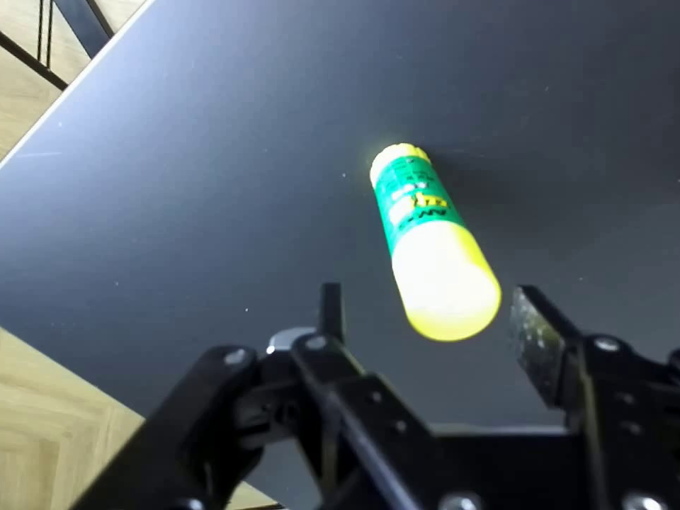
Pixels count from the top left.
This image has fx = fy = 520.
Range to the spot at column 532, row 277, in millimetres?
~302 millimetres

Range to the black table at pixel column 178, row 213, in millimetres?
~267 millimetres

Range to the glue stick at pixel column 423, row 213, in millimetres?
~193 millimetres

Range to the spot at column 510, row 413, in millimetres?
~357 millimetres

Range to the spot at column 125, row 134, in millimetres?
~245 millimetres

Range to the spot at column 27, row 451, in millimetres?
~1429 millimetres

